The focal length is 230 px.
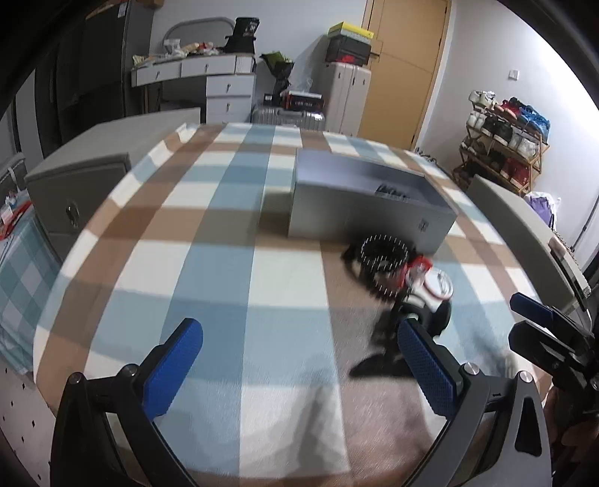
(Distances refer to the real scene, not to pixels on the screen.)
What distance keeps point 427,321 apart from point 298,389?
0.343 feet

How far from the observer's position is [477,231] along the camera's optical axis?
1.075 ft

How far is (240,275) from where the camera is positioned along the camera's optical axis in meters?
0.190

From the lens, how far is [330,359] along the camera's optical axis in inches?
5.86

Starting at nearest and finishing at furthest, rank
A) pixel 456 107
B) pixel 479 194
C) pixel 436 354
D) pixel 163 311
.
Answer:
pixel 436 354, pixel 163 311, pixel 479 194, pixel 456 107

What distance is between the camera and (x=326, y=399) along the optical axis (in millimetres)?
128

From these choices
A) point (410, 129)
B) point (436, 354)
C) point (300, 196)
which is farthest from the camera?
point (410, 129)

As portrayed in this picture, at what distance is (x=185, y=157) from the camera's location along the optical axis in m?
0.348

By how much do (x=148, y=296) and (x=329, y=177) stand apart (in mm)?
243

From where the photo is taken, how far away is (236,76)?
118.5 centimetres

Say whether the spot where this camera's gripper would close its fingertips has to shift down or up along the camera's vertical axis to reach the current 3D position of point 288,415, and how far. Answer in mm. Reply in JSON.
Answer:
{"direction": "down", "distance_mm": 64}

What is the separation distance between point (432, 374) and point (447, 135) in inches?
97.44

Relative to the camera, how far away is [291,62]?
4.363ft

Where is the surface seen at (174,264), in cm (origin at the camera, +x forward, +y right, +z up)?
(18.6, -11.3, -0.8)

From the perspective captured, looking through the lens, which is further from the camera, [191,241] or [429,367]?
[191,241]

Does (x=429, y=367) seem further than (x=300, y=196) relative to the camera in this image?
No

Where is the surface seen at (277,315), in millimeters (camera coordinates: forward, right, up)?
(169, -17, -45)

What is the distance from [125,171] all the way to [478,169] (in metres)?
1.967

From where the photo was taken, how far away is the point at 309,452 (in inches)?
3.95

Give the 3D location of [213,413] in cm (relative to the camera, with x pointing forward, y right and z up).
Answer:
(11.0, -5.3, -9.6)

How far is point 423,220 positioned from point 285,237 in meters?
0.145

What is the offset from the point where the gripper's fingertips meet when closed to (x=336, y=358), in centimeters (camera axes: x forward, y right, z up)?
(2.0, 2.6, -3.8)

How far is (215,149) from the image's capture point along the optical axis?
38.5 cm

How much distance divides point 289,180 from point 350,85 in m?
1.506

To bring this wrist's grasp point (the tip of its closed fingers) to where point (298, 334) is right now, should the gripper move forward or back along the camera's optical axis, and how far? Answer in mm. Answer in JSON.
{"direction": "forward", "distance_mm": 30}

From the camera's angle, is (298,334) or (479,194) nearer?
(298,334)

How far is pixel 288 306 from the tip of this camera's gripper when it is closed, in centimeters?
4.6
